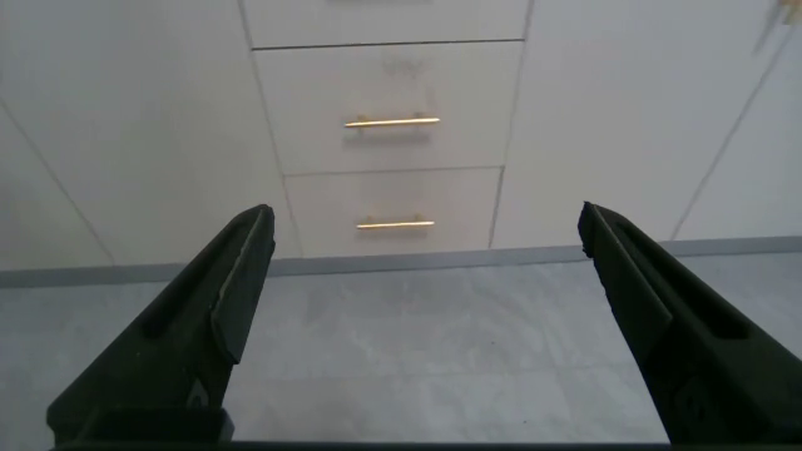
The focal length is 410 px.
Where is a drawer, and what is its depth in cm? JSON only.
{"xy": [446, 198], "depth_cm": 77.0}
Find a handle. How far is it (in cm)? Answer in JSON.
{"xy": [414, 224], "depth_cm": 78.6}
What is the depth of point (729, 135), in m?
0.720
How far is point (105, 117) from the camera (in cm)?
64.2
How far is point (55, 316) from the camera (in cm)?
91.5
